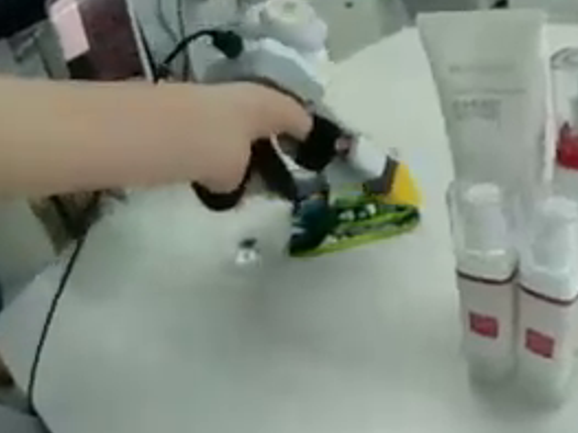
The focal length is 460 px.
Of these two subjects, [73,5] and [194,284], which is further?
[73,5]

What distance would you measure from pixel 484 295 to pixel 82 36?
0.83m

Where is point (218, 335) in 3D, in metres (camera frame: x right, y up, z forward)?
(-0.056, -0.091, 0.353)

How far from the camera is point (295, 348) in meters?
0.31

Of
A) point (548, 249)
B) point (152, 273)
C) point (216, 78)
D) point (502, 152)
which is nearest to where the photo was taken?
point (548, 249)

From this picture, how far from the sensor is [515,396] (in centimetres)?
21.8

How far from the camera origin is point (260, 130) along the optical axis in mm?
284

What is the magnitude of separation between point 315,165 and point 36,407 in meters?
0.33

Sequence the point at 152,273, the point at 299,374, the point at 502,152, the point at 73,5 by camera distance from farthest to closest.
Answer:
the point at 73,5
the point at 152,273
the point at 299,374
the point at 502,152

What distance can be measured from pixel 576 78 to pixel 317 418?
22.8 centimetres

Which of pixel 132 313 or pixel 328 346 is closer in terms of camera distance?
pixel 328 346

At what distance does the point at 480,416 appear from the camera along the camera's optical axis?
217 millimetres

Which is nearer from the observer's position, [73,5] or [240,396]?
[240,396]

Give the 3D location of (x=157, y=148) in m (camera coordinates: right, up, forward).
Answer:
(-0.072, 0.038, 0.246)

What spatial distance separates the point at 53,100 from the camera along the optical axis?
0.22 metres

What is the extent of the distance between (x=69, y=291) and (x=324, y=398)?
38.9 centimetres

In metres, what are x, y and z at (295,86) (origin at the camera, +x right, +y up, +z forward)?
(0.003, 0.088, 0.309)

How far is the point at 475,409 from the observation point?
222mm

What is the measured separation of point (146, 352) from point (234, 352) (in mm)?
89

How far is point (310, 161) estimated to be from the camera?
331mm

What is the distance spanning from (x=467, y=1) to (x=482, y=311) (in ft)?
6.36

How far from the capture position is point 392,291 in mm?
327

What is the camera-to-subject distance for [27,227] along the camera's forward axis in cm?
163.2
